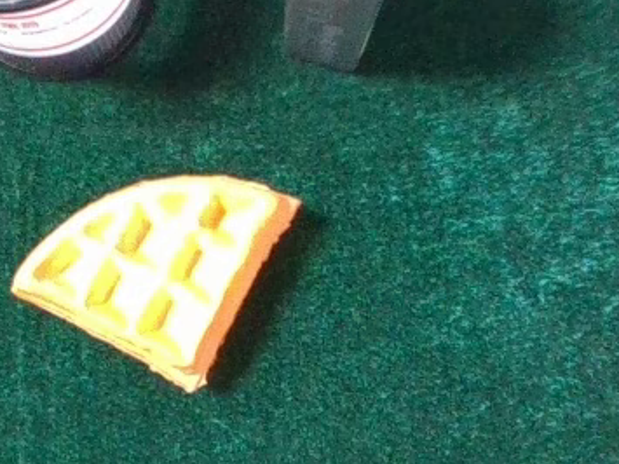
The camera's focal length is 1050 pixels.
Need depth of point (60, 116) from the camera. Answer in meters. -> 0.445 m
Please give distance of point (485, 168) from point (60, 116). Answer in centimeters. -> 18.3 cm
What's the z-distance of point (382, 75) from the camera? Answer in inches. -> 17.9 in
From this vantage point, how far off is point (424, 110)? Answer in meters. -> 0.454 m
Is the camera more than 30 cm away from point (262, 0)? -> yes
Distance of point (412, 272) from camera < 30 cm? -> no
